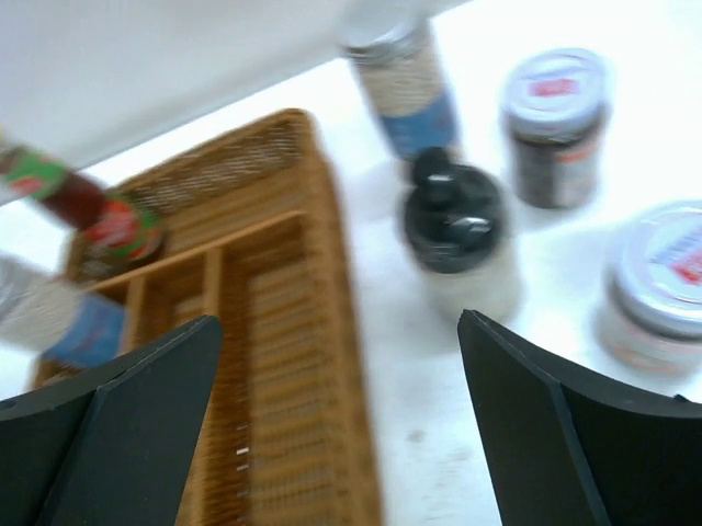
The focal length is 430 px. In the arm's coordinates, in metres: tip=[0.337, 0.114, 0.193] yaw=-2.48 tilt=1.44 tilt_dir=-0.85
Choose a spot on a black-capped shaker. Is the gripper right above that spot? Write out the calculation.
Black-capped shaker: pixel (455, 235)
Going straight down, the gripper lands at: (452, 420)
Error right in the picture ≈ 0.036 m
Error up in the picture ≈ 0.066 m
Picture right, in the arm's axes = (cos(yaw), sin(yaw)) = (cos(-2.48), sin(-2.48)) = (-0.789, -0.614)
Picture up, in the arm's axes = (-sin(yaw), cos(yaw)) = (0.614, -0.789)
Move = error right × picture right + error up × picture up = 0.036 × (-0.789, -0.614) + 0.066 × (0.614, -0.789) = (0.012, -0.074) m
New position = tip + move = (0.337, 0.114) + (0.012, -0.074) = (0.349, 0.040) m
Length of the move = √(0.012² + (-0.074)²) = 0.075 m
Lined up (within 0.02 m)? 0.075 ≥ 0.02, so no
